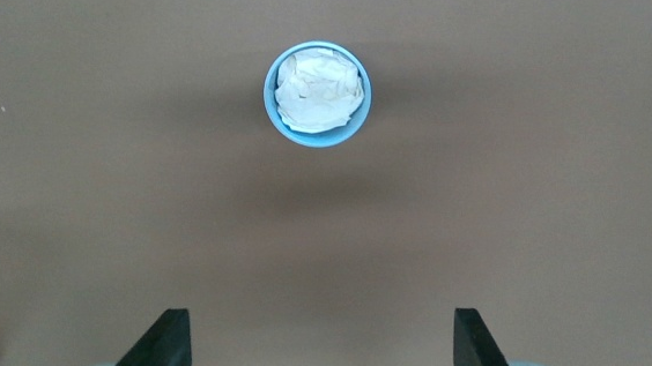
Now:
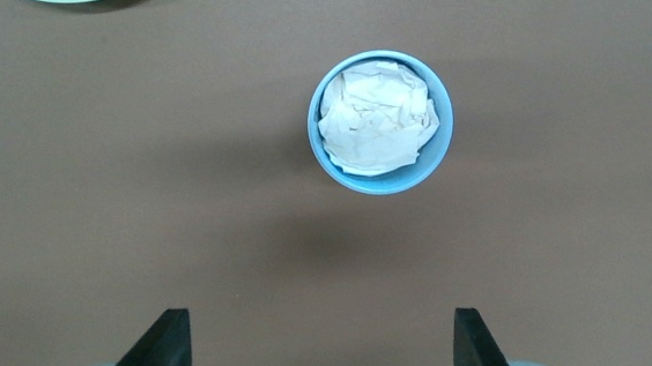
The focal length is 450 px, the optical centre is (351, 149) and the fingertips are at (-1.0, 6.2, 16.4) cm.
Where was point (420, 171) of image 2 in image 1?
[348, 131]
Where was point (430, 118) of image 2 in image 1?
[359, 91]
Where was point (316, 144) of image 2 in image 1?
[270, 108]
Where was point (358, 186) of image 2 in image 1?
[302, 140]
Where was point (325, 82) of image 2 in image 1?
[279, 61]
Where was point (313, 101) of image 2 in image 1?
[269, 75]
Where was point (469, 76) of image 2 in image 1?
[403, 56]
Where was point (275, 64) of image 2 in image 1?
[246, 40]
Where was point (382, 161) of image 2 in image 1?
[321, 122]
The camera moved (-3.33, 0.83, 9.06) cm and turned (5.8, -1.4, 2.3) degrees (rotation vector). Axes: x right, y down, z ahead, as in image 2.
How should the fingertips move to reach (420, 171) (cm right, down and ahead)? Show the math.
In image 1: (348, 131)
Lens distortion: small
Without the rotation = (348, 131) rotated by (-5.8, 1.4, -2.3) degrees = (359, 177)
Disparity in x = 359 − 420 = -61 px
Pixels from centre = 359 − 351 = 8 px
Depth = (focal length × move right − pixels from centre × move ahead) ÷ disparity = (450 × (-3.33) − 8 × 9.06) ÷ (-61) = (-1498.5 − 72.48) ÷ (-61) = -1570.98 ÷ (-61) = 25.8 cm
Right of the camera = (x − centre x) × depth ÷ focal length = (420 − 351) × 25.8 ÷ 450 = 4.0 cm
Down from the camera = (y − centre y) × depth ÷ focal length = (171 − 149) × 25.8 ÷ 450 = 1.3 cm
Offset = (right, down, depth) − fingertips = (4.0, 1.3, 25.8) − (-1.0, 6.2, 16.4) = (5.0, -4.9, 9.4) cm
Between the fingers? no
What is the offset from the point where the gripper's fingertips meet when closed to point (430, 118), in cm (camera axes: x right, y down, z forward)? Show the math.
In image 1: (359, 91)
Lens distortion: small
Without the rotation = (359, 91) rotated by (-5.8, 1.4, -2.3) degrees = (368, 136)
Disparity in x = 368 − 430 = -62 px
Pixels from centre = 368 − 351 = 17 px
Depth = (focal length × move right − pixels from centre × move ahead) ÷ disparity = (450 × (-3.33) − 17 × 9.06) ÷ (-62) = (-1498.5 − 154.02) ÷ (-62) = -1652.52 ÷ (-62) = 26.7 cm
Right of the camera = (x − centre x) × depth ÷ focal length = (430 − 351) × 26.7 ÷ 450 = 4.7 cm
Down from the camera = (y − centre y) × depth ÷ focal length = (118 − 149) × 26.7 ÷ 450 = -1.8 cm
Offset = (right, down, depth) − fingertips = (4.7, -1.8, 26.7) − (-1.0, 6.2, 16.4) = (5.7, -8.0, 10.3) cm
Between the fingers? no
